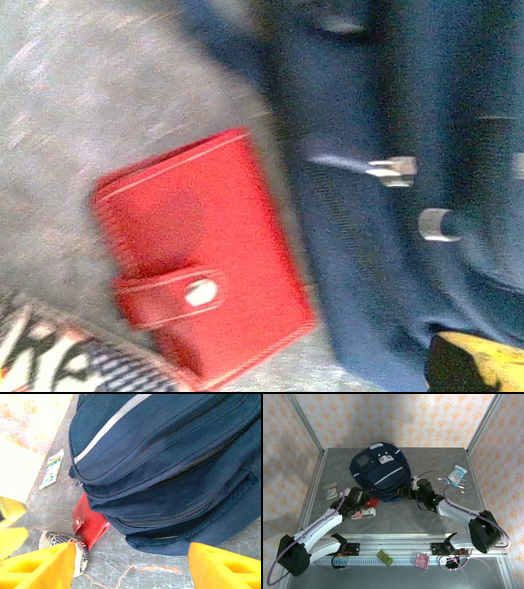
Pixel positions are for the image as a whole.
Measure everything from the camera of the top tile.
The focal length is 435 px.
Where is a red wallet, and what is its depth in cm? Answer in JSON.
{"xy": [203, 251], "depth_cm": 19.0}
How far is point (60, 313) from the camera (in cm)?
17.6
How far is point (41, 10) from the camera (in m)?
0.175
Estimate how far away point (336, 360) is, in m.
0.236
